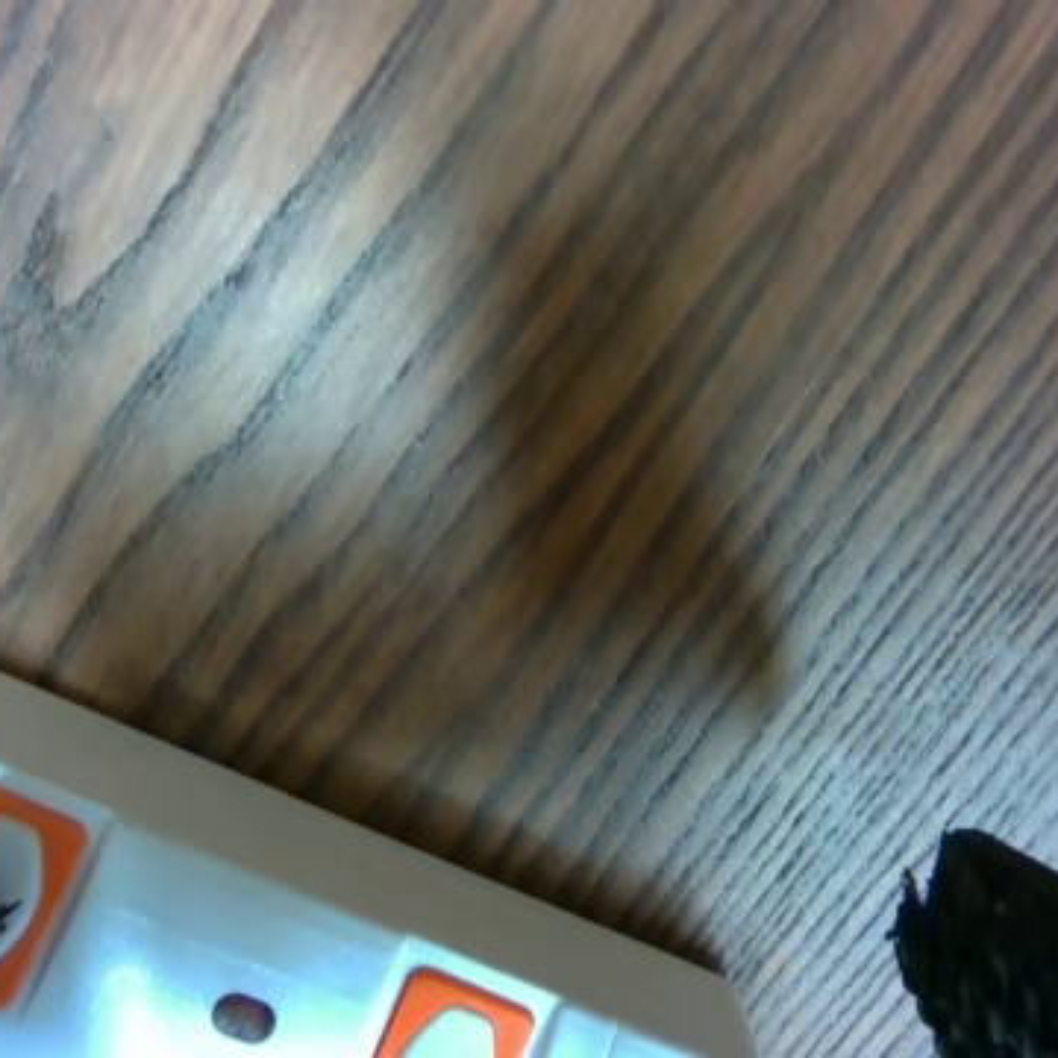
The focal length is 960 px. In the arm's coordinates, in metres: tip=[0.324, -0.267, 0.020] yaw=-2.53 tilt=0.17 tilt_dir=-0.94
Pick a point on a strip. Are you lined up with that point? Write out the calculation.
Strip: at (242, 868)
Going straight down, the gripper lands at: (468, 741)
Offset right in the image ≈ -0.025 m
Offset up in the image ≈ -0.006 m
Image right, in the arm's axes = (cos(yaw), sin(yaw)) = (cos(-2.53), sin(-2.53)) = (-0.819, -0.574)
Image up, in the arm's axes = (-sin(yaw), cos(yaw)) = (0.574, -0.819)
Move = offset right × image right + offset up × image up = -0.025 × (-0.819, -0.574) + (-0.006) × (0.574, -0.819) = (0.017, 0.019) m
Target = tip + move = (0.324, -0.267) + (0.017, 0.019) = (0.341, -0.248) m
Distance to move = √(0.017² + 0.019²) = 0.025 m
Lined up (within 0.02 m)? 0.025 ≥ 0.02, so no
